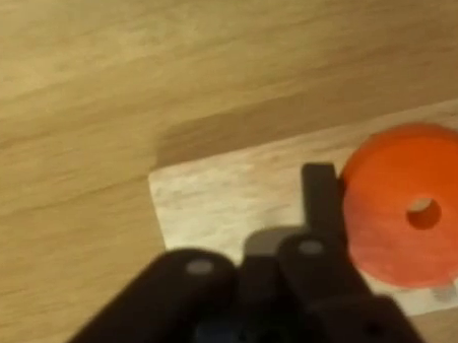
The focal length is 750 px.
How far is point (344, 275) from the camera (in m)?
0.117
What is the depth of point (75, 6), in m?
0.199
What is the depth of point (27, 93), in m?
0.204
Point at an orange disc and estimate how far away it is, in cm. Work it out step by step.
Pixel: (421, 199)
Edge pixels: (418, 124), (428, 286)
Size in pixels = √((428 − 418)² + (286 − 124)²) = 162 px
True size ≈ 3.4 cm
Distance = focal length × true size / size in pixels = 750 × 3.4 / 162 = 15.7 cm
